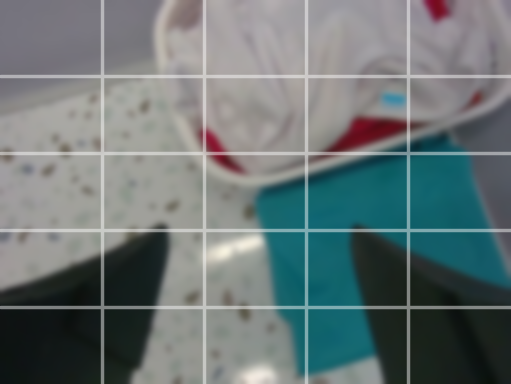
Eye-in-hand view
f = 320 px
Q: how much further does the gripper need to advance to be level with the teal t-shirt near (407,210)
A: 13.1 cm along the approach axis.
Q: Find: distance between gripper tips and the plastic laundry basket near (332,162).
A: Something like 16.6 cm.
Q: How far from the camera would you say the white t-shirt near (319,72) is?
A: 28.0 cm or so.
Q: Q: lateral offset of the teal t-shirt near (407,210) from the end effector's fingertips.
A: Best guess: 16.4 cm to the right.
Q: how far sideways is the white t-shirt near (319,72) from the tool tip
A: 5.3 cm to the right.
